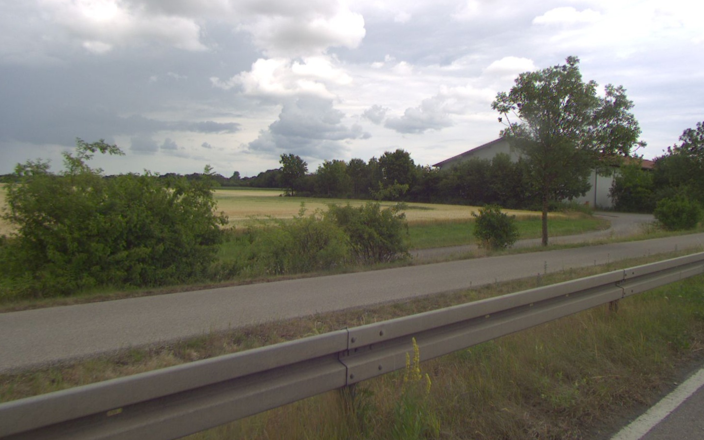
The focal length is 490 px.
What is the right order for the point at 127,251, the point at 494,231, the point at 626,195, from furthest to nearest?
the point at 626,195
the point at 494,231
the point at 127,251

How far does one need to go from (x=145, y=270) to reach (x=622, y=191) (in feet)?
215

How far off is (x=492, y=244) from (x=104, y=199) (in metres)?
12.1

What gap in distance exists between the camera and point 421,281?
921cm

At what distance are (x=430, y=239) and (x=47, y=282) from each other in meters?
18.0

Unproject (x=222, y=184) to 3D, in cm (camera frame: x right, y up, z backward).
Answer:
(-274, 72, -1024)

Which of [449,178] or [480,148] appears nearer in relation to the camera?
[449,178]

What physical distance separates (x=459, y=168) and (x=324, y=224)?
58766 mm

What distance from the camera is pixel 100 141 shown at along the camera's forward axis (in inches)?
316

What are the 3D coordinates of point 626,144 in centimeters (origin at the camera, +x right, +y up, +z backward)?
(948, 250, -1706)

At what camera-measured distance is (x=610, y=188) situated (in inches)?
2644

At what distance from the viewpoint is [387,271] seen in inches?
411

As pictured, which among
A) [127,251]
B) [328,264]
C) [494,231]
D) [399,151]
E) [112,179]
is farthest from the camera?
[399,151]

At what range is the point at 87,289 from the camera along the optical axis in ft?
25.2

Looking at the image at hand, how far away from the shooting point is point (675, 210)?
29.7m

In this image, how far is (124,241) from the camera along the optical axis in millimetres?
9026

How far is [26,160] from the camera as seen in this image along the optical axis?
8401mm

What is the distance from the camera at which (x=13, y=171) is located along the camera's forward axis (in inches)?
330

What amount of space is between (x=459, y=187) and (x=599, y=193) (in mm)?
17958

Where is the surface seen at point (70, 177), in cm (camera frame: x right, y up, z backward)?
(-484, 70, -829)

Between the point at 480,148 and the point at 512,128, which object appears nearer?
the point at 512,128

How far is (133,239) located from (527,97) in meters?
14.8

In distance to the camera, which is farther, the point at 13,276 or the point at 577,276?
the point at 577,276
